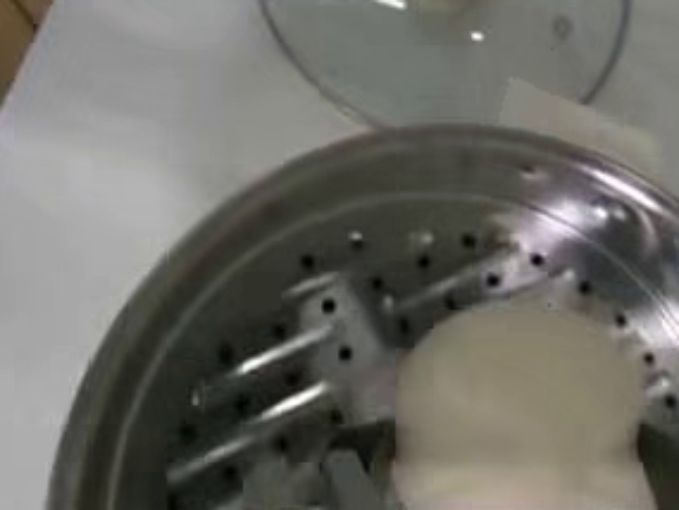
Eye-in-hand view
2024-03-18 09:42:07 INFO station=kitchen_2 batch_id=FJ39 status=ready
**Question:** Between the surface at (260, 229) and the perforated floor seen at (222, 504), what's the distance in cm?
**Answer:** ~11.5 centimetres

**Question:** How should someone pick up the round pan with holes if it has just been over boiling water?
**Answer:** Hold it by the rim with oven mitts, or let it cool first.

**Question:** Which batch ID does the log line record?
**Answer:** The log line records batch ID FJ39.

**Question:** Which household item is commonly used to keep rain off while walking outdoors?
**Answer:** An umbrella

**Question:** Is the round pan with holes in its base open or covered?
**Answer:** The pan is open.

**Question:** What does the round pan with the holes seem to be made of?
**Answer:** It seems to be made of shiny metal, probably stainless steel.

